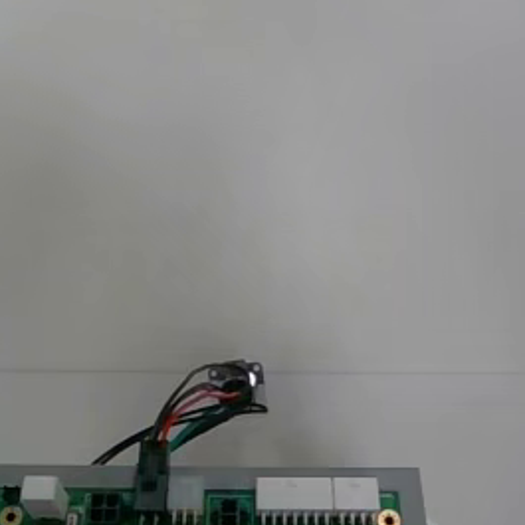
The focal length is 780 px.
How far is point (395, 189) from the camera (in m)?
0.635
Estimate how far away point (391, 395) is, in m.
0.513
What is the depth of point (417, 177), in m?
0.643
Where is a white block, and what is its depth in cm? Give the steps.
Position in the image: (36, 496)
Endpoints: (20, 498), (66, 498)
Size in pixels = 66 - 20 = 46 px
Physical size ~ 1.9 cm
Depth = focal length * physical size / size in pixels = 780 * 1.9 / 46 = 32.2 cm
